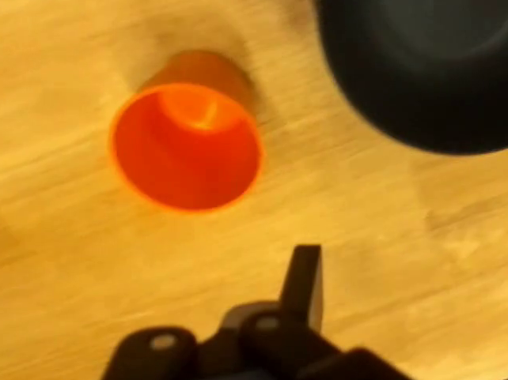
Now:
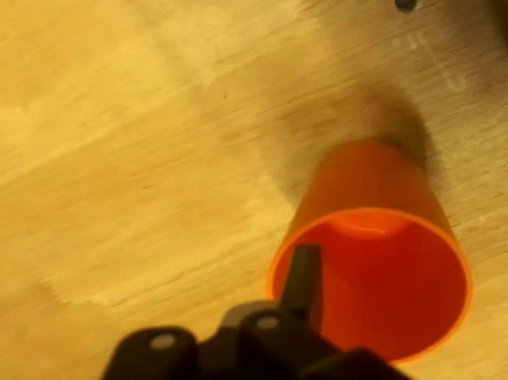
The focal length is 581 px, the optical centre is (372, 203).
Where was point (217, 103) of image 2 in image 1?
[74, 10]
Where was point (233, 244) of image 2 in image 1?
[88, 132]
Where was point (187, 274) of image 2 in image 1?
[46, 157]
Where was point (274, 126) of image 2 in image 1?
[123, 33]
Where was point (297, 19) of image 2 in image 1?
out of view
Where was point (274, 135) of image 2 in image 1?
[124, 41]
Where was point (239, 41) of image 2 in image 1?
out of view
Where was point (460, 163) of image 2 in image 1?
[274, 78]
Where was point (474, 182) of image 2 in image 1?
[286, 94]
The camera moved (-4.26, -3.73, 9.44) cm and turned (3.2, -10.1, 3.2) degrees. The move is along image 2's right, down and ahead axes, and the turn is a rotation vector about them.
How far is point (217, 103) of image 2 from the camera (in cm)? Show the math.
Match in image 1: (74, 10)
Lens distortion: small
Corrected for the turn = (74, 10) rotated by (-3.2, 10.1, -3.2) degrees = (189, 70)
Parallax in y = 70 − 103 = -33 px
Pixels from centre = 70 − 203 = -133 px
Depth = (focal length × move down − pixels from centre × move ahead) ÷ parallax = (581 × (-3.73) − (-133) × 9.44) ÷ (-33) = (-2167.13 − (-1255.52)) ÷ (-33) = -911.61 ÷ (-33) = 27.6 cm
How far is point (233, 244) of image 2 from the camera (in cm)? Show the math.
Match in image 1: (88, 132)
Lens distortion: small
Corrected for the turn = (88, 132) rotated by (-3.2, 10.1, -3.2) degrees = (205, 180)
Parallax in y = 180 − 244 = -64 px
Pixels from centre = 180 − 203 = -23 px
Depth = (focal length × move down − pixels from centre × move ahead) ÷ parallax = (581 × (-3.73) − (-23) × 9.44) ÷ (-64) = (-2167.13 − (-217.12)) ÷ (-64) = -1950.01 ÷ (-64) = 30.5 cm
